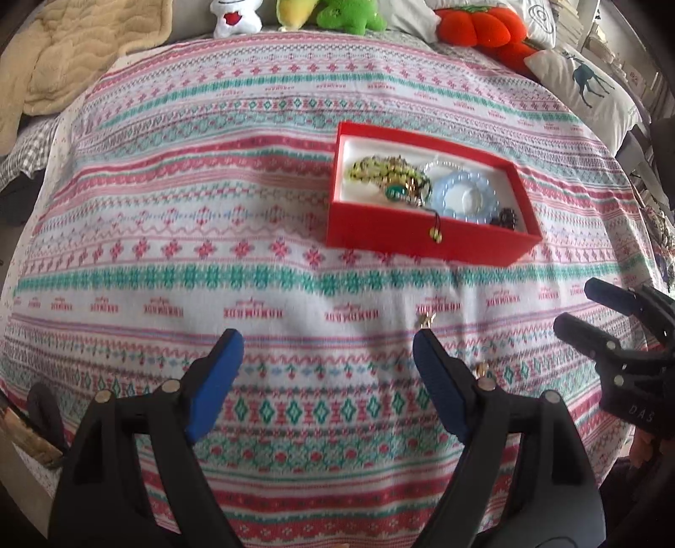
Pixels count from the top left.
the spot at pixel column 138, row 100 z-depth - 10.8 inches.
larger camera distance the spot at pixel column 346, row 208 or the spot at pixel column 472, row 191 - The spot at pixel column 472, row 191.
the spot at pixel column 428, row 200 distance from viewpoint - 7.1 inches.
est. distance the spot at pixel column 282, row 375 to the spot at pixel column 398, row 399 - 3.2 inches.
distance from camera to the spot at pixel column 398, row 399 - 6.2 inches.
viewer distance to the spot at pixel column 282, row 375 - 6.1 inches.
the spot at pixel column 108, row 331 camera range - 6.0 inches.
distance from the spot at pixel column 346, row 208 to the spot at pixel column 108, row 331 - 8.3 inches.
